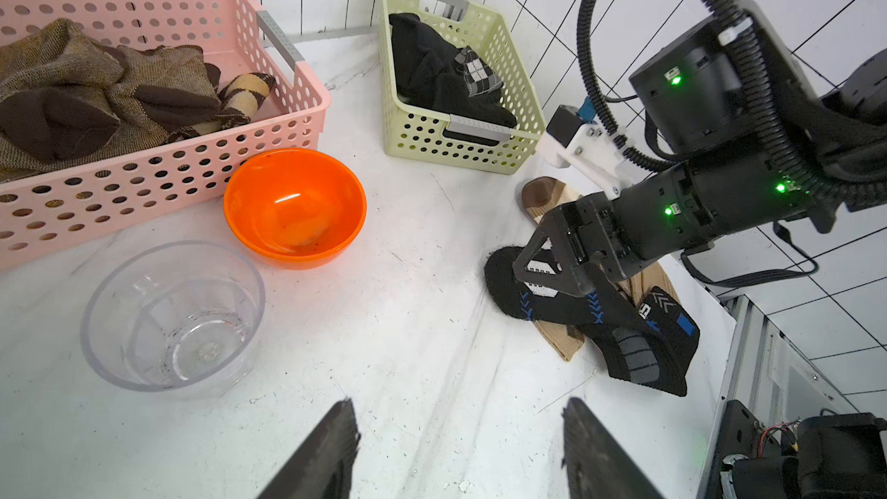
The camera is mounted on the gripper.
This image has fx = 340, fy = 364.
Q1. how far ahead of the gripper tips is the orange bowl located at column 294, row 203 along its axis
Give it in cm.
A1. 24 cm

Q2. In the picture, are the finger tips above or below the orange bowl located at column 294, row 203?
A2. Below

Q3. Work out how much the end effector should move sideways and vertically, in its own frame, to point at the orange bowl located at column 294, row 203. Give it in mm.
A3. Left: 147 mm, down: 47 mm

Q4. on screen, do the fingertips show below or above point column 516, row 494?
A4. Above

